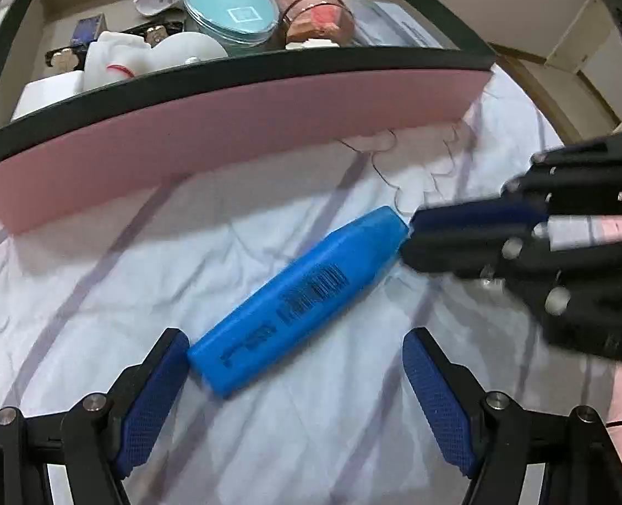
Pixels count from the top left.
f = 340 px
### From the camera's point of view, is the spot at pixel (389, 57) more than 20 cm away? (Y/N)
N

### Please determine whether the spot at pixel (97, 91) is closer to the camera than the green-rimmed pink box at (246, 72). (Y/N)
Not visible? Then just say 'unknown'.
Y

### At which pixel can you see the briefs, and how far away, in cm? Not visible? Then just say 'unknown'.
unknown

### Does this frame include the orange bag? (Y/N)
N

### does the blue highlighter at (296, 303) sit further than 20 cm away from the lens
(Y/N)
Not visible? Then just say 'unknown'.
N

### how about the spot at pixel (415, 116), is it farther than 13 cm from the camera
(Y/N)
Y

